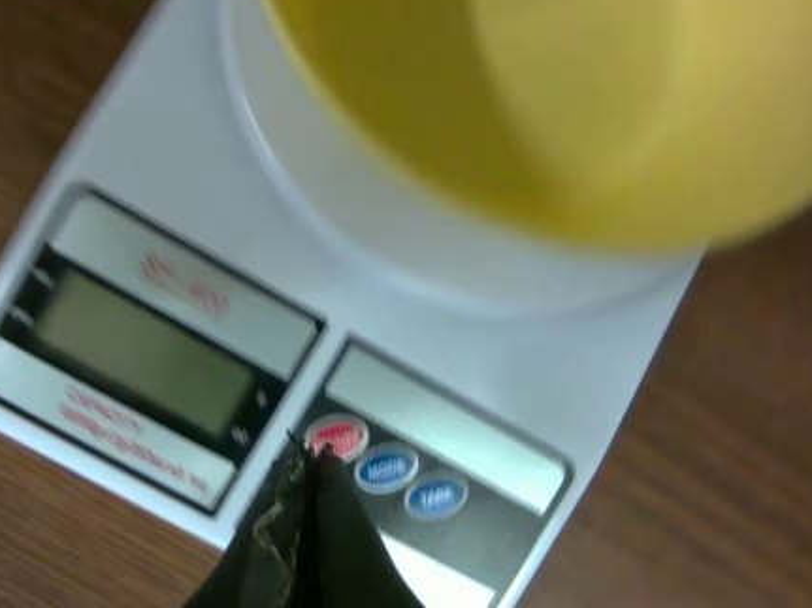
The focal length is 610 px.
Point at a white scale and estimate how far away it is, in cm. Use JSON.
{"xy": [242, 294], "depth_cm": 14.6}
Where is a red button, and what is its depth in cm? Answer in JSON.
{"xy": [340, 430], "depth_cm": 15.0}
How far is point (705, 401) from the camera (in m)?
0.183
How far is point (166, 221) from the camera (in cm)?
14.4
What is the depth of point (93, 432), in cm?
14.6
